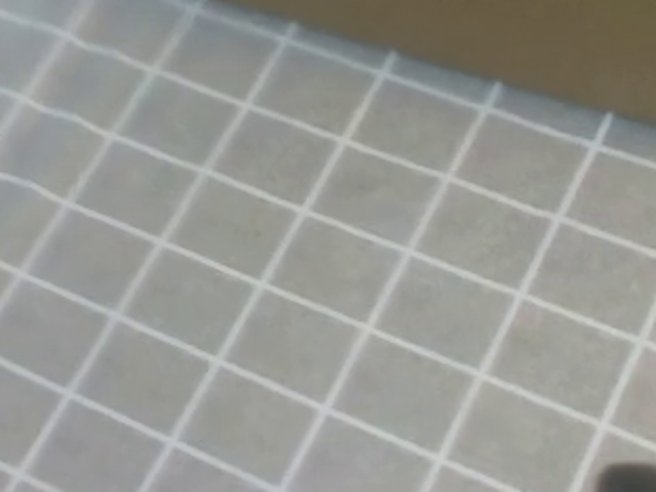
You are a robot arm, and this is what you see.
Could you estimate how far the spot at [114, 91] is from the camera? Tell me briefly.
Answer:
The spot at [114, 91] appears at a camera distance of 58 centimetres.
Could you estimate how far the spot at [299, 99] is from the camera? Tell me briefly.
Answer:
The spot at [299, 99] appears at a camera distance of 57 centimetres.
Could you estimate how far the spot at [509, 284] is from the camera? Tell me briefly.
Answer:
The spot at [509, 284] appears at a camera distance of 52 centimetres.
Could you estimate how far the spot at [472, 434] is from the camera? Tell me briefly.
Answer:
The spot at [472, 434] appears at a camera distance of 49 centimetres.
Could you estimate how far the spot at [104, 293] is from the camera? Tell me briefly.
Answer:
The spot at [104, 293] appears at a camera distance of 53 centimetres.
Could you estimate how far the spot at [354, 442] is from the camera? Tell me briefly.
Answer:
The spot at [354, 442] appears at a camera distance of 49 centimetres.
